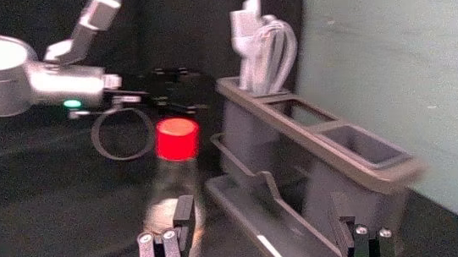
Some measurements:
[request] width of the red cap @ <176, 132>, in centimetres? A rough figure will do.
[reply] 3 cm
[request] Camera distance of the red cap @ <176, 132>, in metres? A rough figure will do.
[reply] 0.25 m
